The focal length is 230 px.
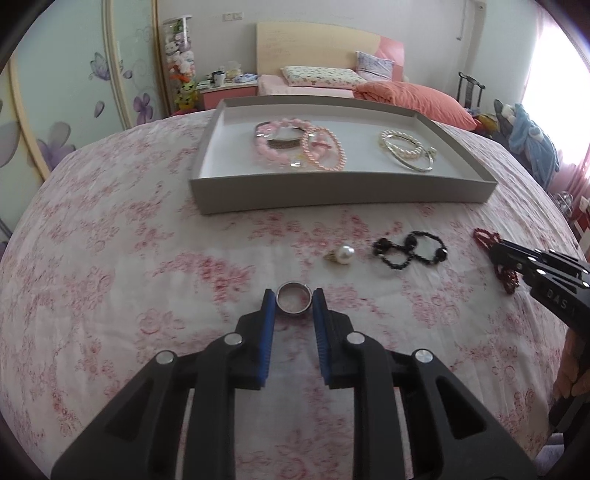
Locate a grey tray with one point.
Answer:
[331, 189]

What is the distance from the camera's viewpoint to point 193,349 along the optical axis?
0.11 m

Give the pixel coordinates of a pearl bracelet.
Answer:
(400, 142)

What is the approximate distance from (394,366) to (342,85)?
189.4 cm

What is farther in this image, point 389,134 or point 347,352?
point 389,134

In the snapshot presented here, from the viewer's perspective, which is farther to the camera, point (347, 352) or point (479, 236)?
point (479, 236)

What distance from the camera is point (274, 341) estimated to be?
0.11 metres

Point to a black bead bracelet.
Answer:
[410,250]

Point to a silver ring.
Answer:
[293, 312]

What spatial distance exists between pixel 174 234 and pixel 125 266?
1.90 inches

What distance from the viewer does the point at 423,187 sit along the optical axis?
6.87 inches

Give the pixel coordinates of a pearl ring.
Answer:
(345, 253)

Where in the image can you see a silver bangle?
[412, 163]

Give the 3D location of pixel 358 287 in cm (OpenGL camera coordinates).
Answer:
(4.1, -2.9, -13.8)

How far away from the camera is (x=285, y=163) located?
20.5 cm

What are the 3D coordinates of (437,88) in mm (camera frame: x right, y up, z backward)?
(1803, 1911, -1924)

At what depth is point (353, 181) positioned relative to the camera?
0.16 m

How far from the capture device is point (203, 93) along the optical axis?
1.43 meters

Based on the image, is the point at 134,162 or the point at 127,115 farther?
the point at 127,115

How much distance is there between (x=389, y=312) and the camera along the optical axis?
12.7cm

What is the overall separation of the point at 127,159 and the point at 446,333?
0.39 metres

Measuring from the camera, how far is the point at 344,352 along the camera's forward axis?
2.90 inches

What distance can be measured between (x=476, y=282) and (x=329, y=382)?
15.9 centimetres
